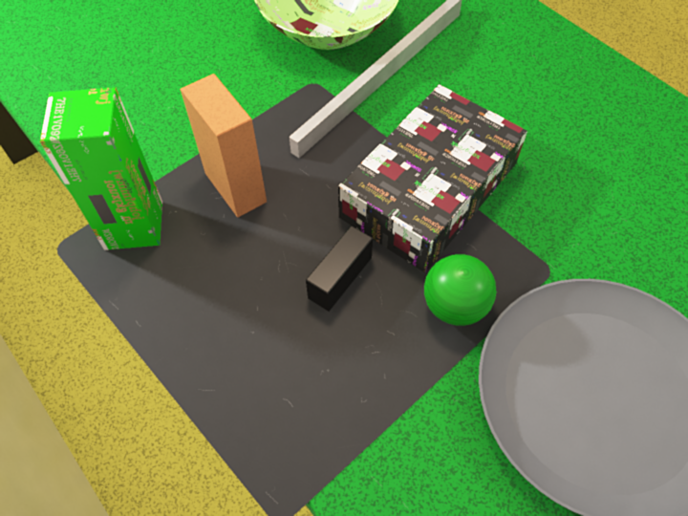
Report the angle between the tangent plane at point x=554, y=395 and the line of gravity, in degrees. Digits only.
90
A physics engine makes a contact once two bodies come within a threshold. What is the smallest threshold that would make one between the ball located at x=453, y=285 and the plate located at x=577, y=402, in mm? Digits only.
9
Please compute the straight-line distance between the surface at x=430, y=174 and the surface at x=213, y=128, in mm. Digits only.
186
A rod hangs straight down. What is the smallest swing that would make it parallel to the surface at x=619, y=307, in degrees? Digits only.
57
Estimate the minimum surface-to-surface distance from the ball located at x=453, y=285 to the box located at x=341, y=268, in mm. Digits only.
55
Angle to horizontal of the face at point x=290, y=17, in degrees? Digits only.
43
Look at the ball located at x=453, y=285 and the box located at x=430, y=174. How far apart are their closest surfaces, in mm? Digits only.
11
